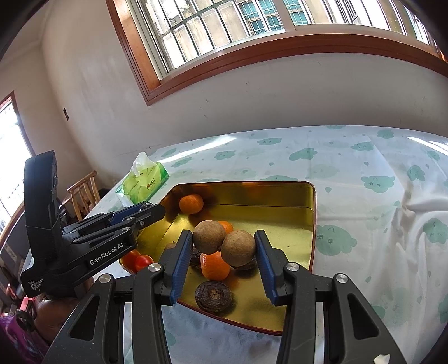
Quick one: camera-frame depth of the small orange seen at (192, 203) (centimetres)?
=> Somewhere near 28.2 cm.
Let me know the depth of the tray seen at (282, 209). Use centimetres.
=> It's 24.3 cm away.
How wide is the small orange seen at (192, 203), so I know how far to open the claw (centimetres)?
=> Approximately 4.3 cm.
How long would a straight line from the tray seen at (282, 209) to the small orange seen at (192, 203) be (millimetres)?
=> About 144 mm.
